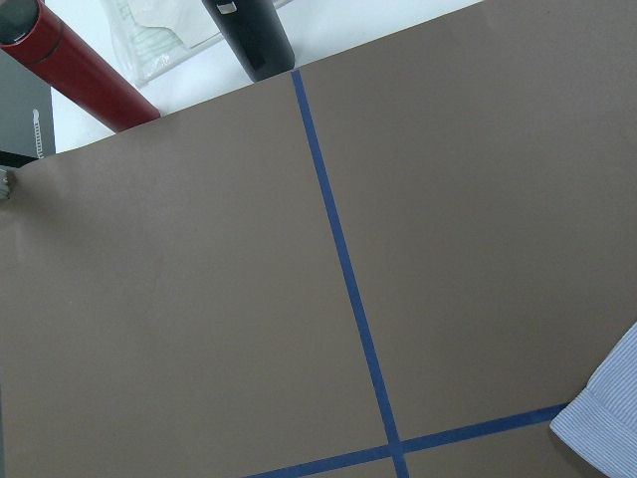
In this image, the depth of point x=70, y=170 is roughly 551 millimeters.
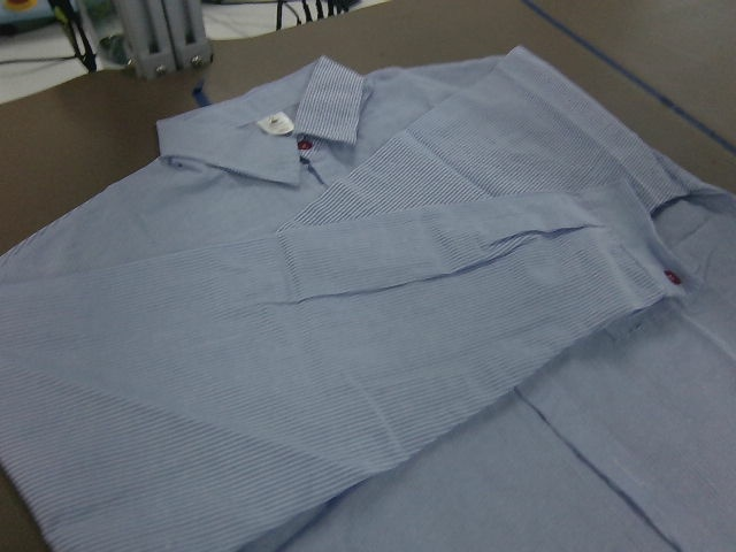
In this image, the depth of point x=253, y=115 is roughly 450 millimeters.
